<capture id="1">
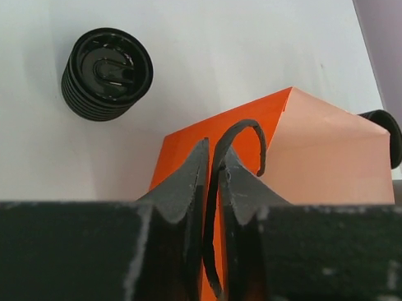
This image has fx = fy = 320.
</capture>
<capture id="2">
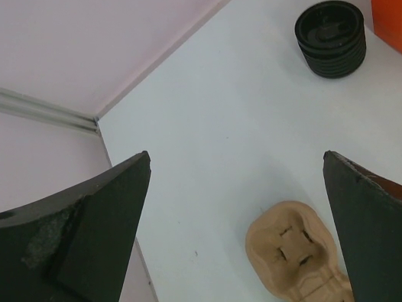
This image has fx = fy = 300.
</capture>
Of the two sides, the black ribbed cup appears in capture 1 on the left.
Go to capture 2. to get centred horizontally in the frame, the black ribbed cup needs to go left.
